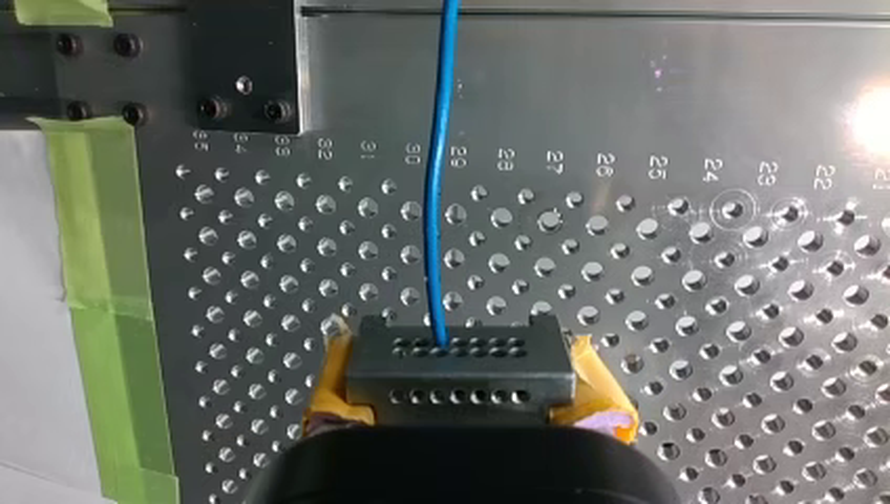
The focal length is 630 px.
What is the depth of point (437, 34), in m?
0.25
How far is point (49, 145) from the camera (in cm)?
30.7
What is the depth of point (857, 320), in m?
0.25
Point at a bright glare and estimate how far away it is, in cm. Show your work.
Pixel: (870, 120)
Edges: (870, 89), (870, 152)
Size in pixels = 152 - 89 = 63 px
Real size ≈ 2.2 cm
Depth = focal length * real size / size in pixels = 630 * 2.2 / 63 = 22.0 cm
